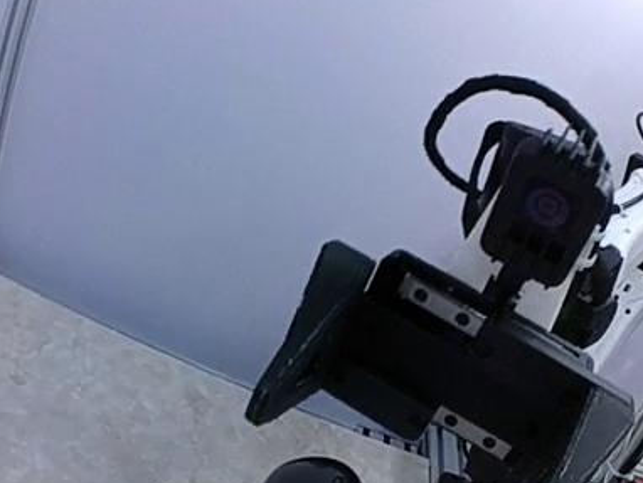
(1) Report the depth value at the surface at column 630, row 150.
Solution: It's 26.0 inches away.
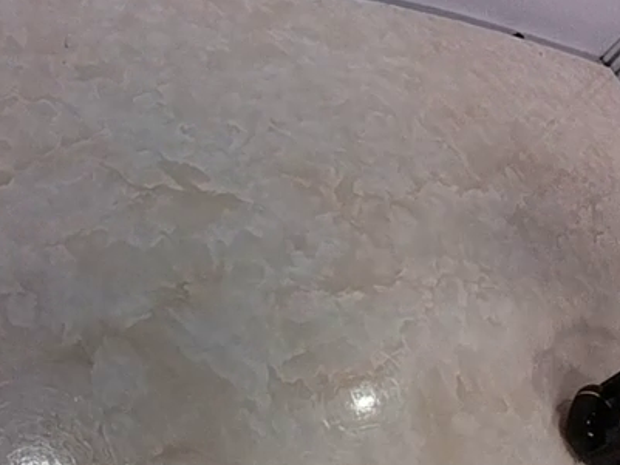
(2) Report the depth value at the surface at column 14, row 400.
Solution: It's 7.5 inches away.
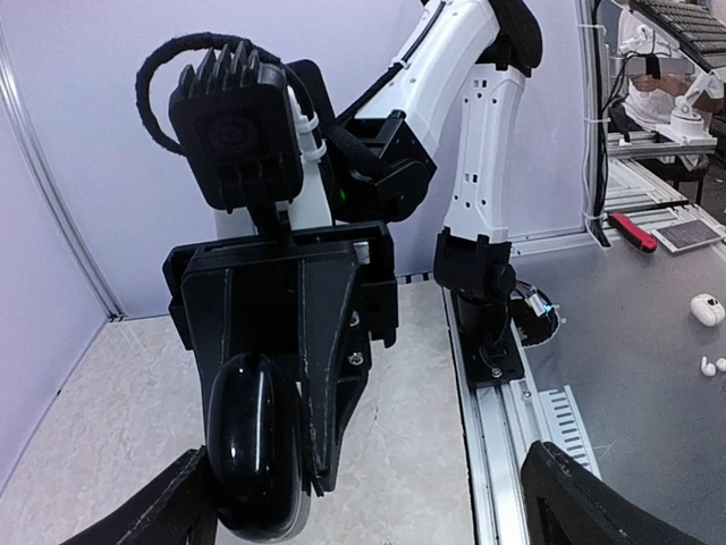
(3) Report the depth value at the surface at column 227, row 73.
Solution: It's 3.9 inches away.
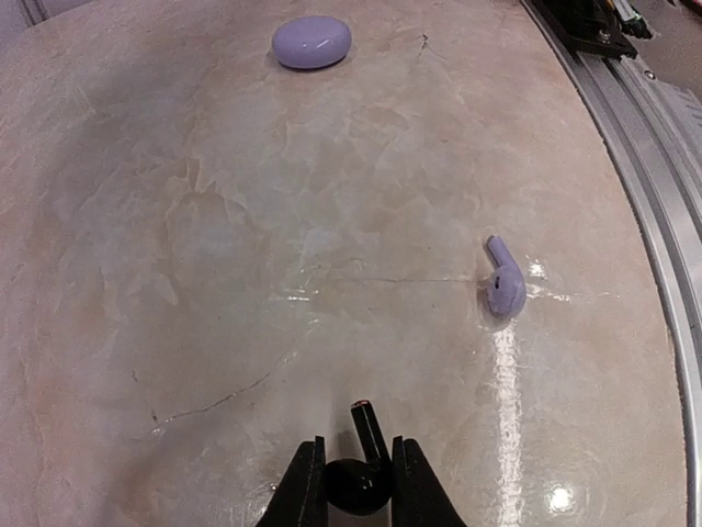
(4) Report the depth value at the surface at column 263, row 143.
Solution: It's 7.1 inches away.
